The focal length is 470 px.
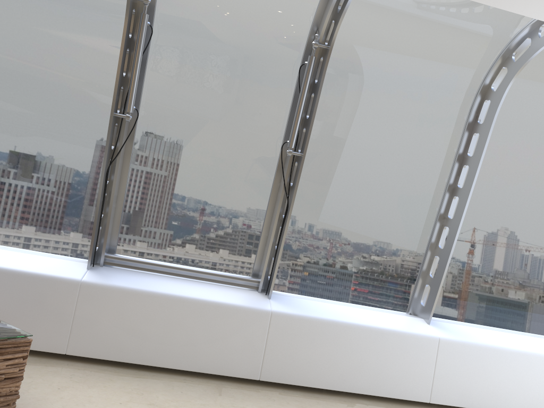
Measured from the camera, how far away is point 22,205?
4015 mm

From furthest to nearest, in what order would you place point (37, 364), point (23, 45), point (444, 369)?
point (444, 369) → point (23, 45) → point (37, 364)

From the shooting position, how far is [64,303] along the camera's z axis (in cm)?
365

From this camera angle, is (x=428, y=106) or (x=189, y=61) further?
(x=428, y=106)

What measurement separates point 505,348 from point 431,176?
1.71 m

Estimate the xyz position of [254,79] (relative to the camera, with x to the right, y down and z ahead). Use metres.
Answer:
(-0.15, -1.05, 3.99)

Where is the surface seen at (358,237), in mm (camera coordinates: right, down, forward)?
(819, 313, 4441)

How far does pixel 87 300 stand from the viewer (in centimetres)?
368

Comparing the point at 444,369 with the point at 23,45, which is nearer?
the point at 23,45

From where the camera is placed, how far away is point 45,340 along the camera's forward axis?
362 centimetres

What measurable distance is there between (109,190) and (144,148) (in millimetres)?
475

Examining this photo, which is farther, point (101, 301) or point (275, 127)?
point (275, 127)

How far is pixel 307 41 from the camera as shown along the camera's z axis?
3.89 m

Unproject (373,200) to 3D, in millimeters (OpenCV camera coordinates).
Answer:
(939, -37, 4369)

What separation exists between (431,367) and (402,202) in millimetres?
1492

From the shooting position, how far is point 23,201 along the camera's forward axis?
4006 mm

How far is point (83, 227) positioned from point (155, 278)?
2.59 feet

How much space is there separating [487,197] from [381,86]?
1.51 m

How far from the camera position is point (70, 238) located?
13.5ft

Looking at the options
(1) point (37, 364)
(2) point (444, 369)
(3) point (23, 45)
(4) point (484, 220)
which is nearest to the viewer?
(1) point (37, 364)

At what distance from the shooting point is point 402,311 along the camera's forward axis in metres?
4.68

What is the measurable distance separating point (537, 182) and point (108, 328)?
161 inches

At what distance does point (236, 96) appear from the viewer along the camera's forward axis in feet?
13.1
